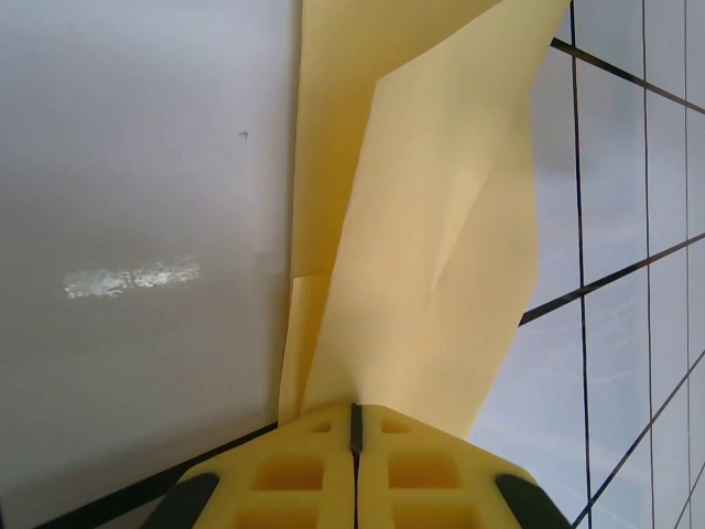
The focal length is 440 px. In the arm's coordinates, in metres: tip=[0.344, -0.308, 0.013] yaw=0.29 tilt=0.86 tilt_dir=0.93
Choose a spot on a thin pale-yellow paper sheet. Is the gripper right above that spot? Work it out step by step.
Thin pale-yellow paper sheet: at (410, 297)
Going straight down, the gripper lands at: (342, 420)
Gap right in the picture ≈ 0.015 m
Gap up in the picture ≈ 0.027 m
Picture right, in the arm's axes = (cos(yaw), sin(yaw)) = (cos(0.29), sin(0.29)) = (0.958, 0.286)
Picture up, in the arm's axes = (-sin(yaw), cos(yaw)) = (-0.286, 0.958)
Move = gap right · picture right + gap up · picture up = 0.015 · (0.958, 0.286) + 0.027 · (-0.286, 0.958) = (0.007, 0.030) m
Target = tip + move = (0.344, -0.308) + (0.007, 0.030) = (0.351, -0.278) m
Distance to move = √(0.007² + 0.030²) = 0.031 m
Lined up (within 0.02 m)? 0.031 ≥ 0.02, so no
